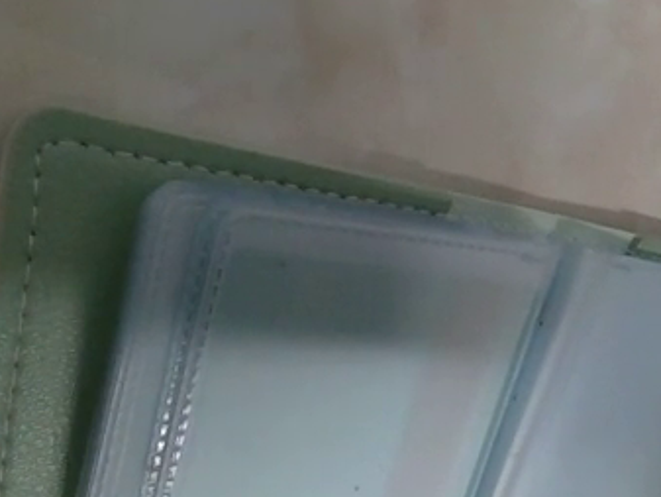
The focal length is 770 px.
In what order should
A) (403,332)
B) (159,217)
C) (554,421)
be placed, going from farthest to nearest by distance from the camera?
(554,421) → (403,332) → (159,217)

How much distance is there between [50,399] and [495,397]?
2.61 inches

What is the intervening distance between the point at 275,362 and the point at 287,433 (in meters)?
0.01

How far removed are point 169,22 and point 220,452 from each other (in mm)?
50

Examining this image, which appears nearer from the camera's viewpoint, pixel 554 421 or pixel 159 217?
pixel 159 217

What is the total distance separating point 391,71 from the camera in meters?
0.10

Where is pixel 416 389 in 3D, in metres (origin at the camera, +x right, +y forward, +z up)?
(0.012, 0.110, -0.020)

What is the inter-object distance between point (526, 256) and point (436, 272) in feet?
0.05

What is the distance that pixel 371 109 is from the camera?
0.340 ft

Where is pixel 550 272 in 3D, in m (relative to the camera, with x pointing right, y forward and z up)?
(0.033, 0.117, -0.004)

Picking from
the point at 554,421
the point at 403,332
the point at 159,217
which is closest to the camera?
the point at 159,217

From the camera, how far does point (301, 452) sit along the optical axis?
0.333 ft

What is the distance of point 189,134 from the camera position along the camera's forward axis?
3.61 inches

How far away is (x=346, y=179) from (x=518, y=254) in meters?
0.03

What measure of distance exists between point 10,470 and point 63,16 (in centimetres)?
5.1

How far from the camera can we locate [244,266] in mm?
90

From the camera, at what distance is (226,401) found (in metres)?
0.09

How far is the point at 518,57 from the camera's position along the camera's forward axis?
0.374 feet

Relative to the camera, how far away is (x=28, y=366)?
87 mm

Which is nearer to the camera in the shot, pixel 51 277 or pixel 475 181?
pixel 51 277

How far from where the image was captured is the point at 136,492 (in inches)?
3.55

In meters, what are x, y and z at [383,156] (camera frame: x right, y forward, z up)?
(0.007, 0.107, 0.012)

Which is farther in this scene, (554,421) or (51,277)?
(554,421)
